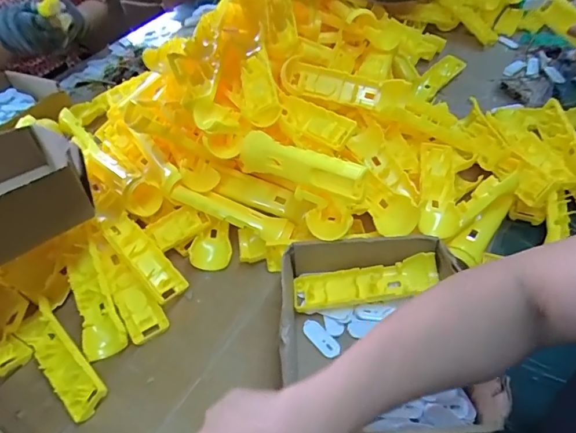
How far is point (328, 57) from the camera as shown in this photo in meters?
0.63

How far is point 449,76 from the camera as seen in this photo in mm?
772

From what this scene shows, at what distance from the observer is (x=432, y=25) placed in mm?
849

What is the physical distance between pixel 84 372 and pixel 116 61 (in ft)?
2.15

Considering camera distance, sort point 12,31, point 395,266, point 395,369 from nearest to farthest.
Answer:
1. point 395,369
2. point 395,266
3. point 12,31

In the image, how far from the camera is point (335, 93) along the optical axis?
0.57 metres

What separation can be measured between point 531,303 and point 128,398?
385 mm

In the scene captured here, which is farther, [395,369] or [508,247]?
[508,247]

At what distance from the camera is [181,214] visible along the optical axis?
54.2cm

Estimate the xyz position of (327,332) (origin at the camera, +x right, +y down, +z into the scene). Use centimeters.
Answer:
(4.3, 12.8, 46.2)

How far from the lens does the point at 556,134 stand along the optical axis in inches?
22.79

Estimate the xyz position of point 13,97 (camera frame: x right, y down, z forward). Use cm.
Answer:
(-52.6, -22.7, 80.0)

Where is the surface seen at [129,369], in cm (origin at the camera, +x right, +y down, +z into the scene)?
(-17.1, 16.5, 45.2)

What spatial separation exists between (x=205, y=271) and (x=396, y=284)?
0.24 metres

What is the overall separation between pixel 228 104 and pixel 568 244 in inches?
16.59

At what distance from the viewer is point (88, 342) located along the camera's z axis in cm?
47.0

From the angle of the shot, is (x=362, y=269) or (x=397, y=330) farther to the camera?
(x=362, y=269)

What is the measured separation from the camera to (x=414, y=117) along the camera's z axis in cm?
58.4

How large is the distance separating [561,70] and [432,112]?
363 millimetres

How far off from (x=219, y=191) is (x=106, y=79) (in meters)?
0.44

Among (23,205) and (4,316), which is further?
(4,316)

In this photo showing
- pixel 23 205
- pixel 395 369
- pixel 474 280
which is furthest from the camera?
pixel 23 205

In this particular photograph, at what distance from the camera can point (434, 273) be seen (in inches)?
18.58
